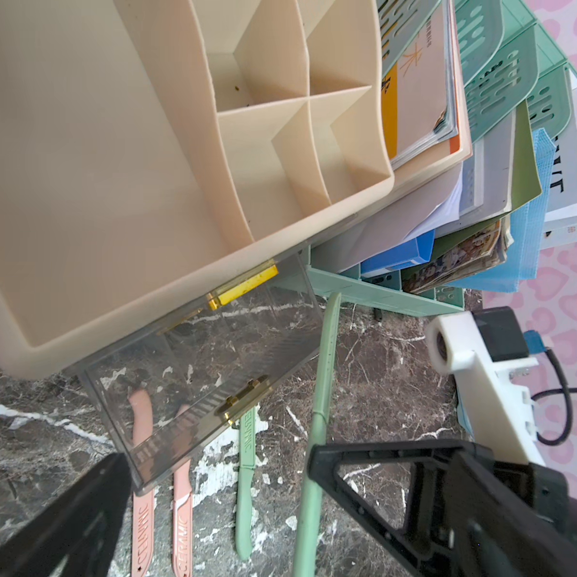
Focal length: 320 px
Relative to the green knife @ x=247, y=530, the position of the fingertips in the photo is higher.
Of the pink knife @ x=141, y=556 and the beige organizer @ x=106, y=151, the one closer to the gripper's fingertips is the beige organizer.
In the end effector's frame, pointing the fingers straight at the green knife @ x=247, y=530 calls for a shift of 44mm left and 310mm down.
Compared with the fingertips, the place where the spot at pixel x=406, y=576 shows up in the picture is lower.
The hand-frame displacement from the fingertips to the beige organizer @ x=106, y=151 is 75mm left, 75mm up and 81mm forward.
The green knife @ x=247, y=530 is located 347mm from the end effector's fingertips.
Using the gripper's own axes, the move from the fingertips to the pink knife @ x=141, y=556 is 139mm left, 268mm down and 106mm forward.
